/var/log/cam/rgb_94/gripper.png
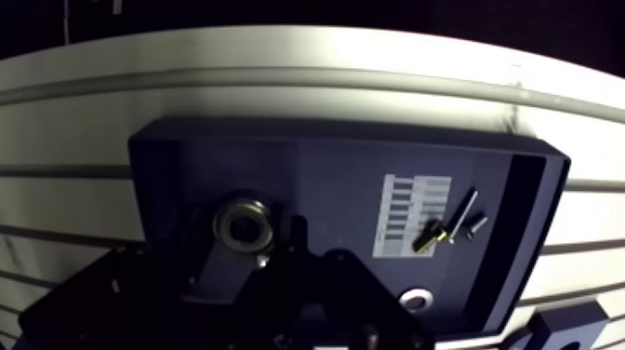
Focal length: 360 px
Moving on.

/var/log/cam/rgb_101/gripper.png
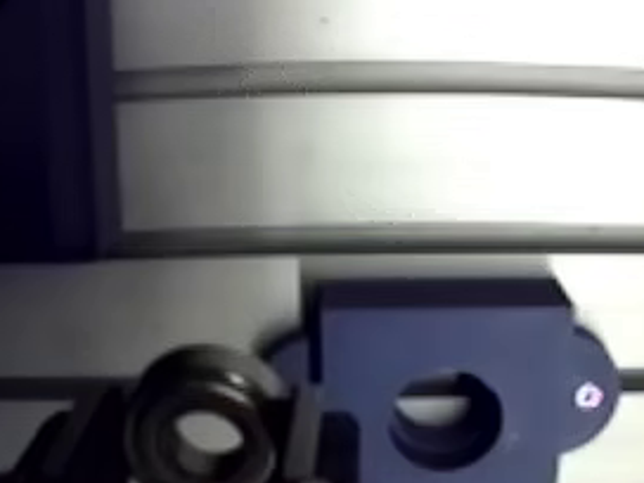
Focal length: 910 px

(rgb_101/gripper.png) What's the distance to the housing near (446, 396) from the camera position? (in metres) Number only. 0.286
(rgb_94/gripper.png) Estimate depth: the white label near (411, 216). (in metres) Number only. 0.182
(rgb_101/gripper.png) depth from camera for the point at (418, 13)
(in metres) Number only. 0.257
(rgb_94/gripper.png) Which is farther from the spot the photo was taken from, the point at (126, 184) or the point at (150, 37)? point at (126, 184)
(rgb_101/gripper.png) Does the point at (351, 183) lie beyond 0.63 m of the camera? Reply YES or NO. NO
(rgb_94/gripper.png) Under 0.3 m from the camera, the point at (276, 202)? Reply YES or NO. YES
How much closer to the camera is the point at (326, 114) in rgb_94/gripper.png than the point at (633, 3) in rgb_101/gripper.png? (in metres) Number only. 0.089
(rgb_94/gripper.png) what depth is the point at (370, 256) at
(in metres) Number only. 0.193
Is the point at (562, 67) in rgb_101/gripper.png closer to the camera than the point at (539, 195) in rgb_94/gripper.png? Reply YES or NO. NO
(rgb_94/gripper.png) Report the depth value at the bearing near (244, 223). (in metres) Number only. 0.178
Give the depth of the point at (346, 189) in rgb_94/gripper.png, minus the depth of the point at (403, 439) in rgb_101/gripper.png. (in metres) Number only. -0.103
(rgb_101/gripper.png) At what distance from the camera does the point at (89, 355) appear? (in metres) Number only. 0.291
